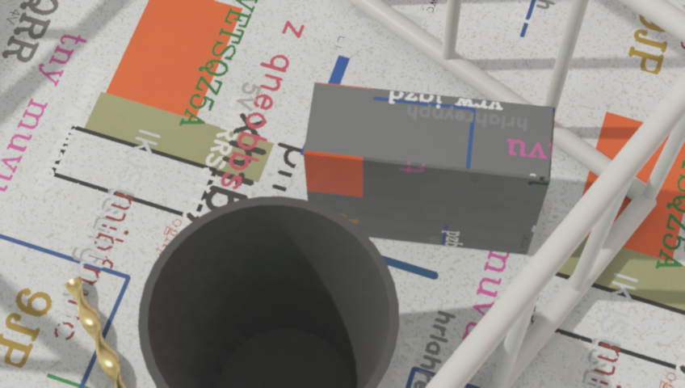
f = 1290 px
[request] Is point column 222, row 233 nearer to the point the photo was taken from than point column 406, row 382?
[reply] yes
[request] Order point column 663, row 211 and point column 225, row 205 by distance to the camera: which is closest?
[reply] point column 225, row 205
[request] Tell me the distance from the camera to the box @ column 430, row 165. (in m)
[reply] 0.443
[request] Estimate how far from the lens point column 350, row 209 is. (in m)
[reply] 0.485
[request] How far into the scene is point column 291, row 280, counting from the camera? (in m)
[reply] 0.455
